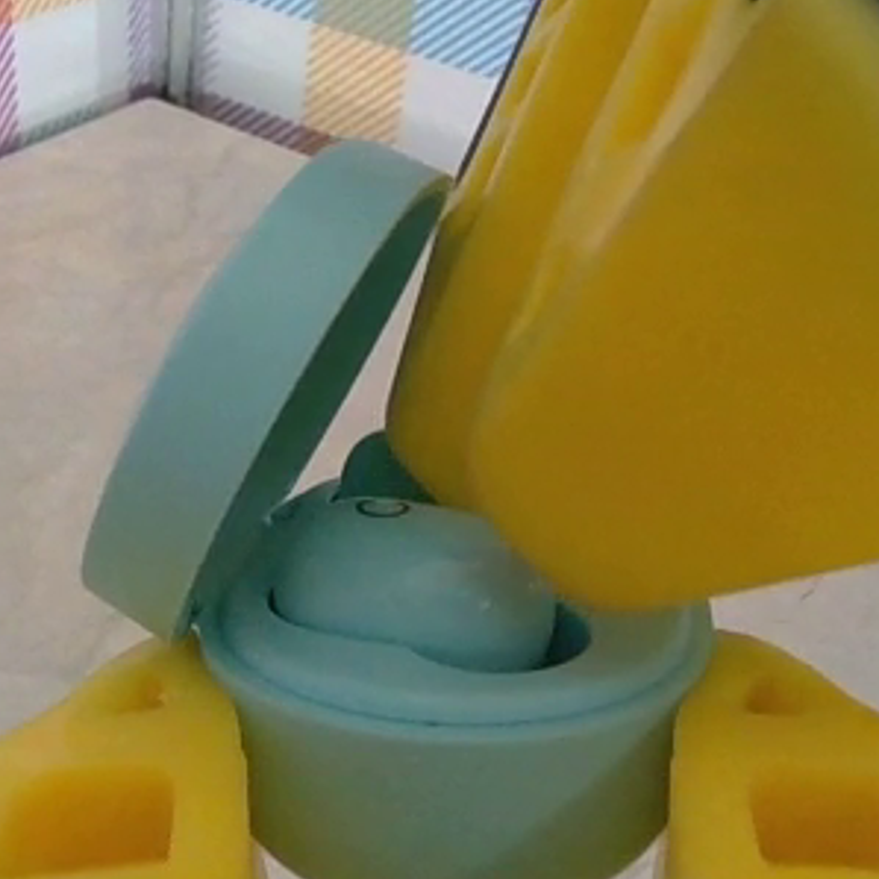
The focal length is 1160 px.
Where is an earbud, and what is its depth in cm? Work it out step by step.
Pixel: (421, 577)
Edges: (292, 546), (554, 614)
Span in the image = sqrt((554 - 292)**2 + (614 - 546)**2) = 271 px
Physical span ~ 2.0 cm
Distance from the camera = focal length * physical span / span in the image = 1160 * 2.0 / 271 = 8.6 cm
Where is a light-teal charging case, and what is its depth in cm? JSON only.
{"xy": [421, 783], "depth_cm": 7.2}
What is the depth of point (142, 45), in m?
0.95
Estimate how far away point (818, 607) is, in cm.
54.2
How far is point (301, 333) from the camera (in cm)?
7.1
